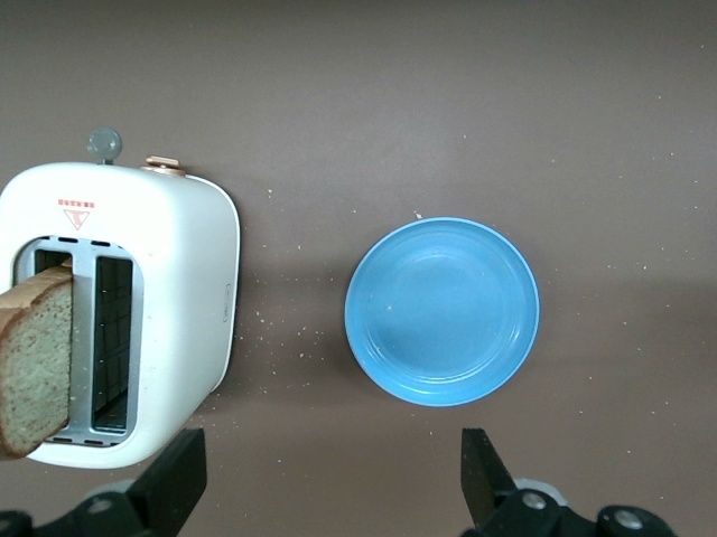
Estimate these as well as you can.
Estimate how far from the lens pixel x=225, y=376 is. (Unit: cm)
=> 47.4 cm
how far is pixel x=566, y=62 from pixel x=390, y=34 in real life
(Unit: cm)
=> 17.9 cm
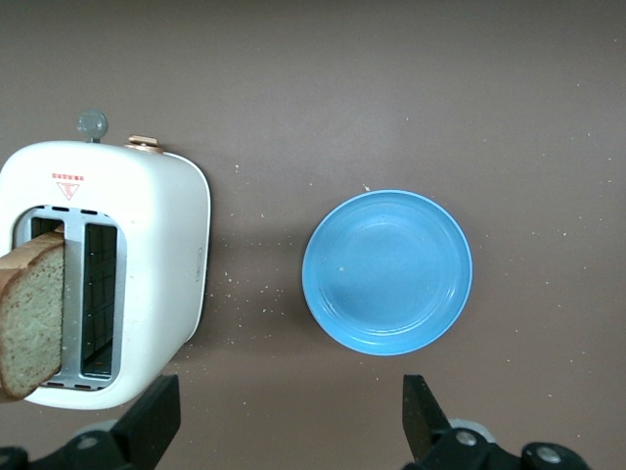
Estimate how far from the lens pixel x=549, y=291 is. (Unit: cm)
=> 47.5 cm
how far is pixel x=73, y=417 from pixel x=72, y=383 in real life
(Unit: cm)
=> 23.8 cm
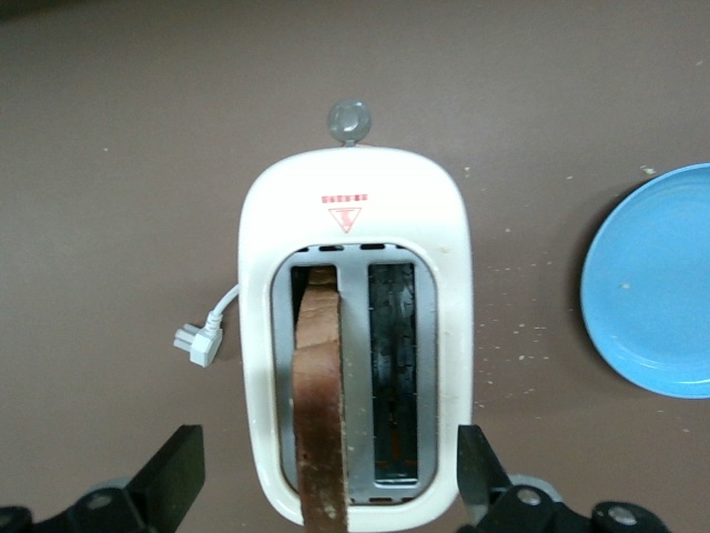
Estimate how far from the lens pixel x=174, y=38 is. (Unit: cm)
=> 36.7 cm
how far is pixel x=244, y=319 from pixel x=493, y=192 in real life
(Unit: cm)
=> 24.6 cm
